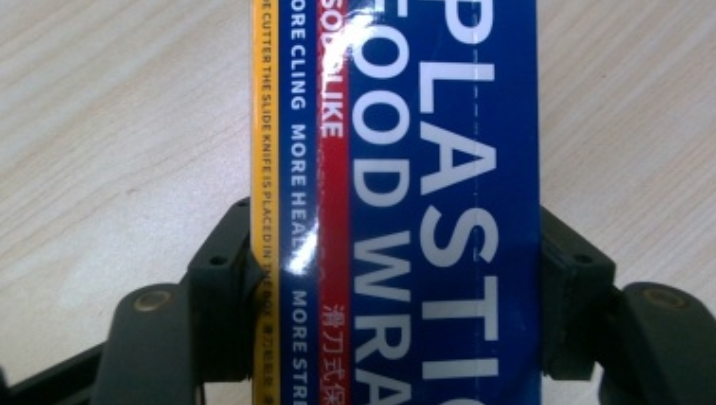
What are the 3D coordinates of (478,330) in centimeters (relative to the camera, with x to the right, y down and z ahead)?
(1.9, 2.0, 6.5)

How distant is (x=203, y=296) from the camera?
2.56 inches

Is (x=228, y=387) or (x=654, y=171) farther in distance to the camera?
(x=654, y=171)

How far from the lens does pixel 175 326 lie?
0.198 feet

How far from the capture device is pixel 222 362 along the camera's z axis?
0.222 ft

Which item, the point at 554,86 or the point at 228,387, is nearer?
the point at 228,387

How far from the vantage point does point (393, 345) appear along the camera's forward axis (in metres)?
0.06

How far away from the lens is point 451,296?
0.212ft

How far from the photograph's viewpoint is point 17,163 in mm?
112

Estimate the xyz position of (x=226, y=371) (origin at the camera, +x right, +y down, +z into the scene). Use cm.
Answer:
(-2.2, 2.8, 6.8)

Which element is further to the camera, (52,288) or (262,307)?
(52,288)

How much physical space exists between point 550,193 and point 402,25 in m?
0.09

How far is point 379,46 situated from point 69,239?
104 mm

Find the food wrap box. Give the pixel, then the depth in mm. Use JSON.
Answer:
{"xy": [396, 197], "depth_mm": 64}

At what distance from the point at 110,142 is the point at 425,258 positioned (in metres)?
0.10

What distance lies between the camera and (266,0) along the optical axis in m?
0.07

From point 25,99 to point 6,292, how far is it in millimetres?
55

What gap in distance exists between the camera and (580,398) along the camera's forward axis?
0.13m
